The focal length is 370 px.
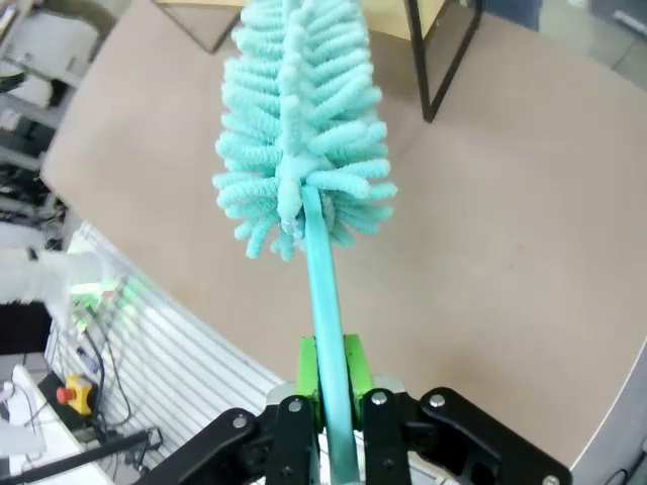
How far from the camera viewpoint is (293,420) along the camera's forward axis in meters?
0.094

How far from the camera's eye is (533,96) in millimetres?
360

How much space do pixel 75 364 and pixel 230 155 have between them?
2.757ft

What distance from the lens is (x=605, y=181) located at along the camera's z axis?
1.027 ft

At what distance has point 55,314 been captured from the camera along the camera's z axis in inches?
24.98

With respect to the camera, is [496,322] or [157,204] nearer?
[496,322]

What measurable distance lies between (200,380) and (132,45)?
68.0 cm

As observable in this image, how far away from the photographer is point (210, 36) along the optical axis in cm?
53.1

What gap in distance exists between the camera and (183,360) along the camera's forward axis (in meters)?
0.605

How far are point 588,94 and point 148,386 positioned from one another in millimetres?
848

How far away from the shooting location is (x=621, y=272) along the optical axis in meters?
0.297

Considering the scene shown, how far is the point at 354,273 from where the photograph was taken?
1.457ft

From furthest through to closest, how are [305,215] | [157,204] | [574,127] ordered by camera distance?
[157,204]
[574,127]
[305,215]

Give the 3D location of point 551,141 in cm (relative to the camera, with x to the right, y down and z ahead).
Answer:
(26.6, -12.7, 34.7)

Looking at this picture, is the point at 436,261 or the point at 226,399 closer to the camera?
the point at 436,261

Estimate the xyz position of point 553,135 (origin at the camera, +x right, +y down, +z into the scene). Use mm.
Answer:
(270, -135, 346)

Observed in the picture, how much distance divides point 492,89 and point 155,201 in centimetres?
51.2
